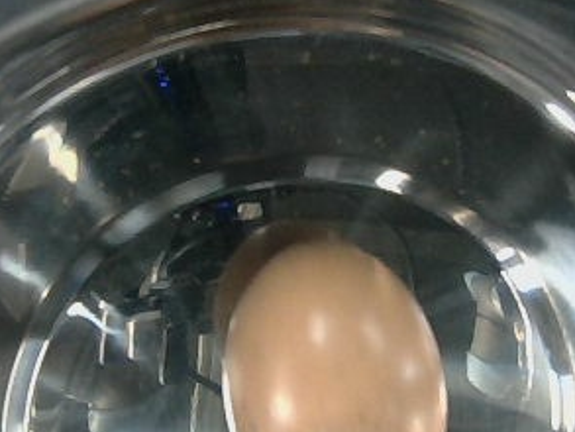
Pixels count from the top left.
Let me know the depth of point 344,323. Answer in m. 0.166 m.
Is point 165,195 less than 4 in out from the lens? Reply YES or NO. NO.
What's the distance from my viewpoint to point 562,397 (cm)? 21.3 cm.
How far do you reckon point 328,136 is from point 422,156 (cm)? 2.2 cm.
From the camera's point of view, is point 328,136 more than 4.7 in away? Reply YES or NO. YES.
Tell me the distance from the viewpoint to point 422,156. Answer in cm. 20.0 cm.
